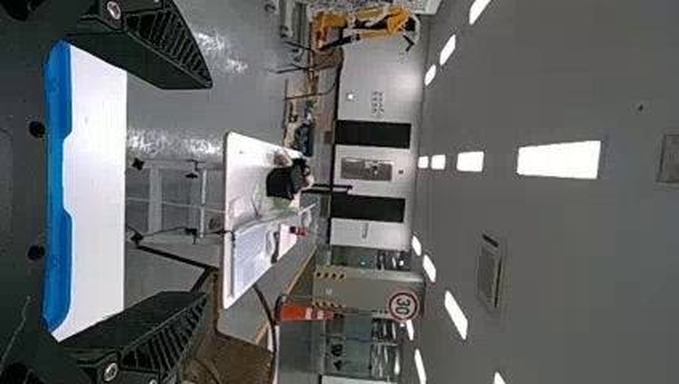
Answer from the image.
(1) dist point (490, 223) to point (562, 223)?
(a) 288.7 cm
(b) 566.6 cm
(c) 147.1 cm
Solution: c
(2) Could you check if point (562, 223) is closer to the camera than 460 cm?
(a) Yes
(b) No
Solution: a
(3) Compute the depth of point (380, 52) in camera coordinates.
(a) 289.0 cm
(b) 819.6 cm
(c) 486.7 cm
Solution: b
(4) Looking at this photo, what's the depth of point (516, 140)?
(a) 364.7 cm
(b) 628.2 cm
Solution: a
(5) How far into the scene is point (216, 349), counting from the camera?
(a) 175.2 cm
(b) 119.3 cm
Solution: a
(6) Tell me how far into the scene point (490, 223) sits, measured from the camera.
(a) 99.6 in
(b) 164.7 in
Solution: b
